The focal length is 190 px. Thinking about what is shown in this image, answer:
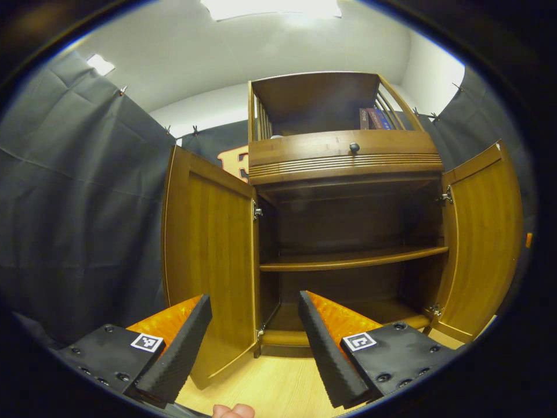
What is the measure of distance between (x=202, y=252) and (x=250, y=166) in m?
0.32

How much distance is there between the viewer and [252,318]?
39.0cm

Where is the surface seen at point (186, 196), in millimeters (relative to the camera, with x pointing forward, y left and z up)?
(238, 129, 21)

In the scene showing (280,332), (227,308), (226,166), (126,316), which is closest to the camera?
(227,308)

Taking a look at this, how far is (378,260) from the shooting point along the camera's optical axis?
0.40 metres

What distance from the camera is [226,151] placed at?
110.9 cm

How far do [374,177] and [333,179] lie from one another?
0.377ft

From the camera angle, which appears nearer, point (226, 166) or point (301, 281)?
point (301, 281)

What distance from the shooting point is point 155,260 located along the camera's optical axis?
78.8cm

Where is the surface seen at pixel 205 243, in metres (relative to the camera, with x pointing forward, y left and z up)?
(0.272, 0.114, -0.062)

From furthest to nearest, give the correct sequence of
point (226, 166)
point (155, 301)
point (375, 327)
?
point (226, 166) → point (155, 301) → point (375, 327)

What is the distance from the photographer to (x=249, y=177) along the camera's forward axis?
1.593 feet

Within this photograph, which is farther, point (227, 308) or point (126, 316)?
point (126, 316)

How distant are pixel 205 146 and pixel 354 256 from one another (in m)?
1.20

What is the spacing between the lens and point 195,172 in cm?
25.9

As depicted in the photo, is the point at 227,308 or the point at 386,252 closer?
the point at 227,308

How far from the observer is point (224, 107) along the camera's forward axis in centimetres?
193.6

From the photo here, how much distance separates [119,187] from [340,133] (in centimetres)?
91.9

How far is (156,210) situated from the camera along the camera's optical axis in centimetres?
87.0

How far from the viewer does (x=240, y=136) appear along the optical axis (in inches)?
44.55

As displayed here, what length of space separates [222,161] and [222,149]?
0.408 feet

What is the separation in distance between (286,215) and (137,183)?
761 millimetres

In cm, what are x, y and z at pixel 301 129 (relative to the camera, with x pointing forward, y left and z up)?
(90.9, -13.5, 47.8)
